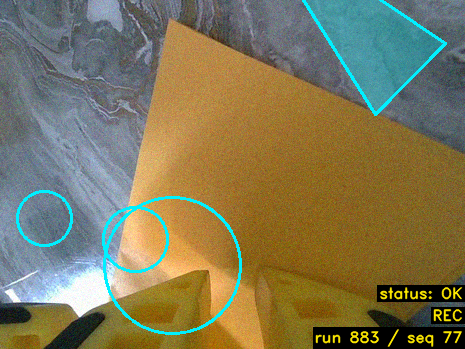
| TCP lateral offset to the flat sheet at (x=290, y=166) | right by 1.4 centimetres |
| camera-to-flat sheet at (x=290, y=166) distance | 7.7 centimetres |
